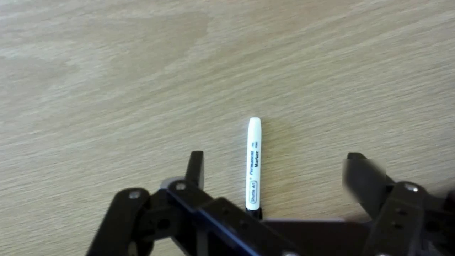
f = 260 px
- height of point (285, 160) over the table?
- 0 mm.
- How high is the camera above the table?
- 205 mm.
